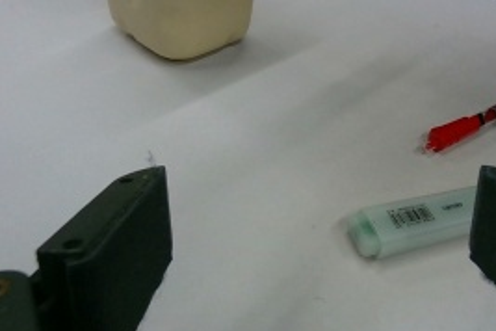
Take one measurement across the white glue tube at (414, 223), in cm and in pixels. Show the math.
Physical size: about 2.3 cm
Edge pixels: (409, 200), (419, 245)
Apparent size = sqrt((419 - 409)^2 + (245 - 200)^2) = 46 px
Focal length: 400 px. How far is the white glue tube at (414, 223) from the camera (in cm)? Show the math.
Distance from the camera = focal length * physical size / apparent size = 400 * 2.3 / 46 = 20.0 cm
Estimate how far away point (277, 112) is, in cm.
26.2
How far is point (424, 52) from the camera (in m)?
0.361
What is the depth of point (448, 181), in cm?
24.3
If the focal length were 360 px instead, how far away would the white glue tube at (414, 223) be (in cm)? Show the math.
Distance from the camera = focal length * physical size / apparent size = 360 * 2.3 / 46 = 18.0 cm
